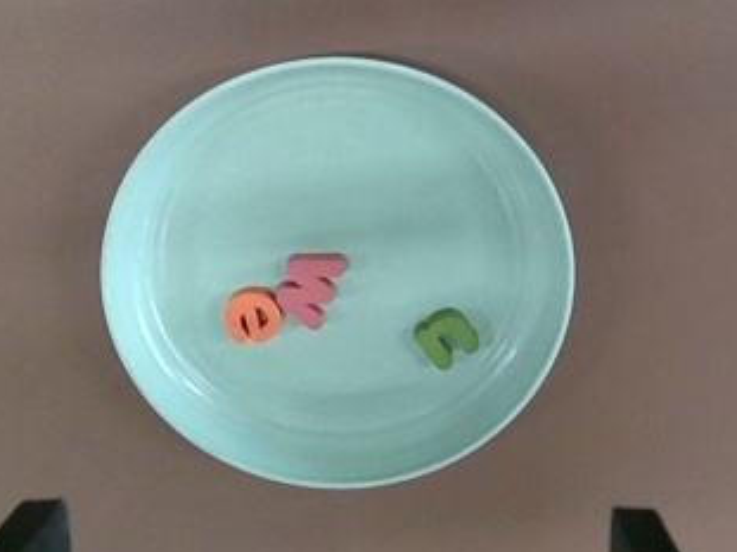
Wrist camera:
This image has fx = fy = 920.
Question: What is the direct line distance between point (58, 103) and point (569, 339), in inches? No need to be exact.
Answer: Approximately 10 inches.

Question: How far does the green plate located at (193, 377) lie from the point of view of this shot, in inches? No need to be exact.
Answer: Approximately 17 inches.

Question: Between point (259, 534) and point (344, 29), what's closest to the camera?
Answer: Point (344, 29).

